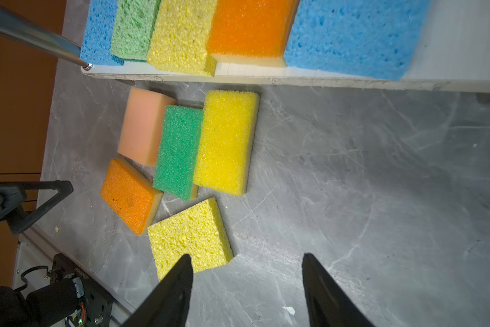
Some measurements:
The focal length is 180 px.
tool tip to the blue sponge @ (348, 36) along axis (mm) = 79
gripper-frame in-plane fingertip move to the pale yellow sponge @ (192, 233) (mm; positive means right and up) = [-69, -102]
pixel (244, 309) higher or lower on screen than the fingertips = lower
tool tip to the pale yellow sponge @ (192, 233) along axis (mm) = 112
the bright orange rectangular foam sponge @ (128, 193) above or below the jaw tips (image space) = above
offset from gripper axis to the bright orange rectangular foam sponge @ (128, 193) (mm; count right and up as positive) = [-183, -89]
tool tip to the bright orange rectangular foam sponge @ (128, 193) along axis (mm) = 176
